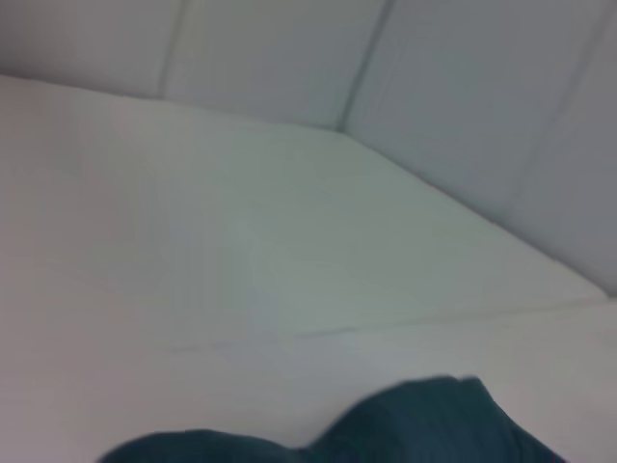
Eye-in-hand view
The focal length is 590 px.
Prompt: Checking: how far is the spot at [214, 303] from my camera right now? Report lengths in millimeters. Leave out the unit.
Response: 430

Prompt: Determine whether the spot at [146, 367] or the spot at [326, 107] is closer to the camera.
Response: spot at [146, 367]

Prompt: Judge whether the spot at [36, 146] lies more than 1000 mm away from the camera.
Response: No

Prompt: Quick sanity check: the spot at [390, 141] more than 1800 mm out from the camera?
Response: No

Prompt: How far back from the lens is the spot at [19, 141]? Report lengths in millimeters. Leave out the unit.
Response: 588

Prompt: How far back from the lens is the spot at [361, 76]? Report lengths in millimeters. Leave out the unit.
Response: 1128

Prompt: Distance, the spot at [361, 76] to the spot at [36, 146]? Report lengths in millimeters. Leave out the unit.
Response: 691

